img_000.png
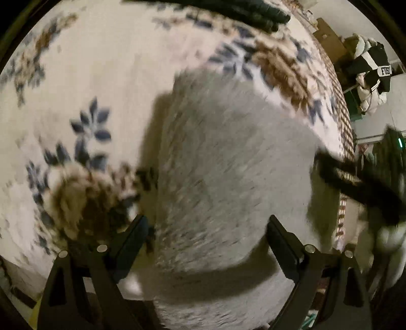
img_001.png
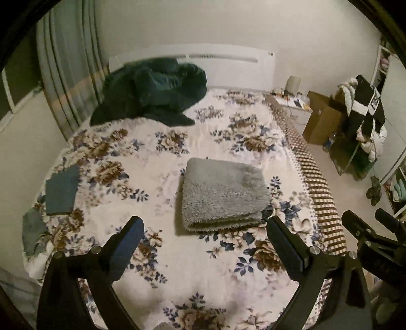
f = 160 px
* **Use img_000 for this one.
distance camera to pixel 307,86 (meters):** 0.296
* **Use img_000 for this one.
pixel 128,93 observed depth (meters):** 0.175
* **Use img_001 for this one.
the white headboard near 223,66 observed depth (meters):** 1.539
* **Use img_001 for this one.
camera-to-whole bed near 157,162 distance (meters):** 0.892
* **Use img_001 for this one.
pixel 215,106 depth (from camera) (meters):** 1.325
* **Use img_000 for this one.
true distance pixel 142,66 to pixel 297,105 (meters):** 0.313
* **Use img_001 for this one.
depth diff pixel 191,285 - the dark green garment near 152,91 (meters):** -0.631
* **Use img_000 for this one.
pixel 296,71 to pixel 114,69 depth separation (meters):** 0.119
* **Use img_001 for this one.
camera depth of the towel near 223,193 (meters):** 0.578
